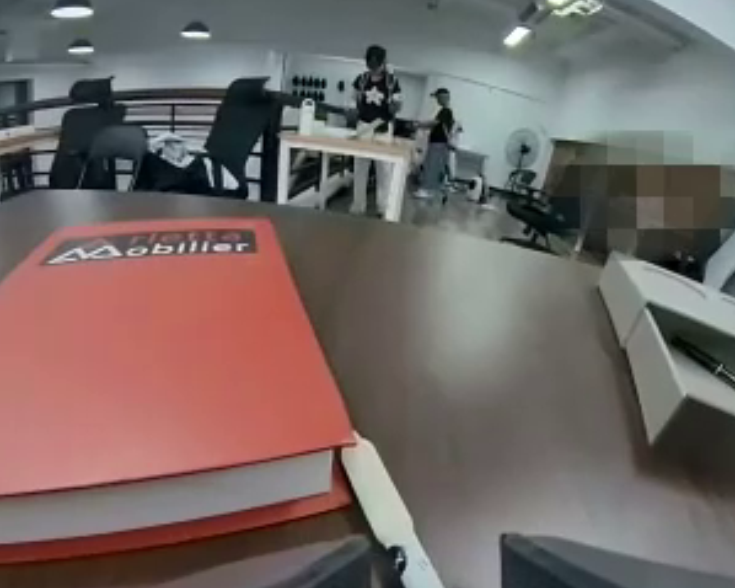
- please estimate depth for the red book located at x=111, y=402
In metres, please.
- 0.115 metres
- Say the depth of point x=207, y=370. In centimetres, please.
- 13.4 centimetres
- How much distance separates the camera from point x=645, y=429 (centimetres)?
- 17.3 centimetres
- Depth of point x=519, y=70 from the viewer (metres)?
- 5.417 metres
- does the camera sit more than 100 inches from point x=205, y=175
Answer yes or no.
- No
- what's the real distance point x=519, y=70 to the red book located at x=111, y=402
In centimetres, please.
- 693.7 centimetres
